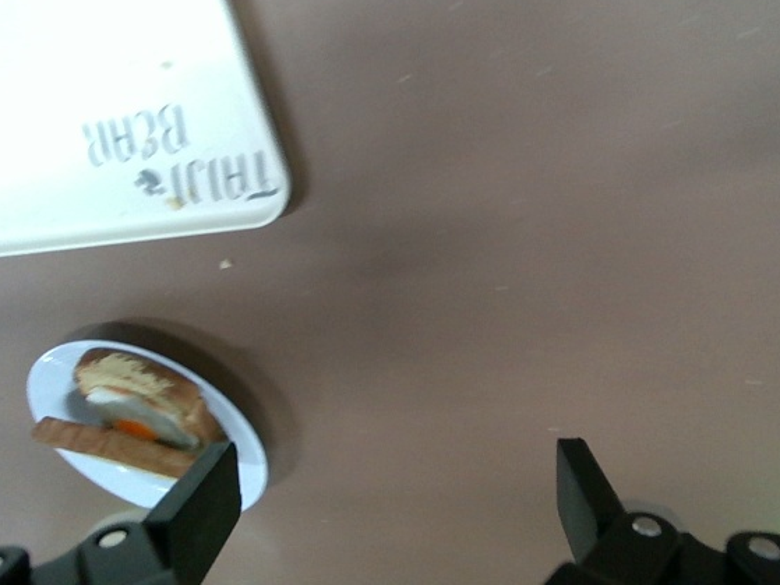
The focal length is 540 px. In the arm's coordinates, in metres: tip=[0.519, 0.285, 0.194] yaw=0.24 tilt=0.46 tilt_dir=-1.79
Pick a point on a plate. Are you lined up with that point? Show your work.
Plate: at (52, 393)
Spot straight below the gripper: (481, 192)
Gap right in the picture ≈ -0.364 m
Gap up in the picture ≈ -0.201 m
Picture right, in the arm's axes = (cos(yaw), sin(yaw)) = (cos(0.24), sin(0.24)) = (0.971, 0.238)
Picture up, in the arm's axes = (-sin(yaw), cos(yaw)) = (-0.238, 0.971)
Move = gap right * picture right + gap up * picture up = -0.364 * (0.971, 0.238) + (-0.201) * (-0.238, 0.971) = (-0.306, -0.282) m
Target = tip + move = (0.519, 0.285) + (-0.306, -0.282) = (0.213, 0.003) m
Length of the move = sqrt((-0.306)^2 + (-0.282)^2) = 0.416 m
Lined up (within 0.02 m)? 0.416 >= 0.02, so no
